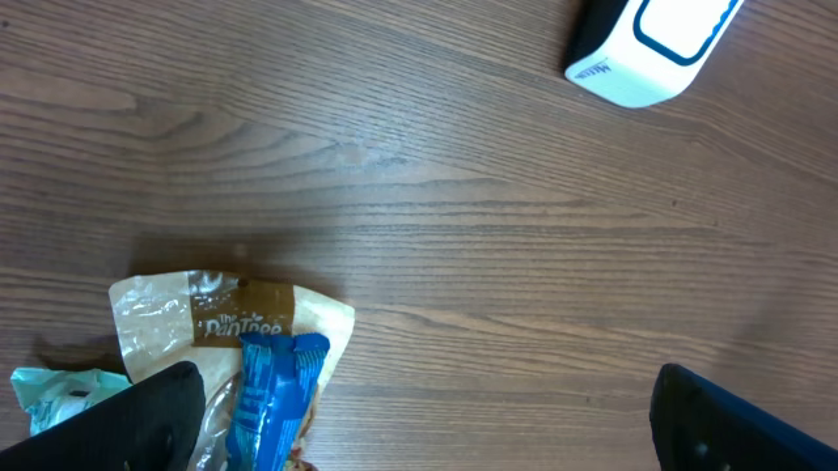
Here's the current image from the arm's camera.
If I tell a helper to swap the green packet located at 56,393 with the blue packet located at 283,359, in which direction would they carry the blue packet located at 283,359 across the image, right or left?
left

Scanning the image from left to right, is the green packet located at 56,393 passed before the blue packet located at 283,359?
yes

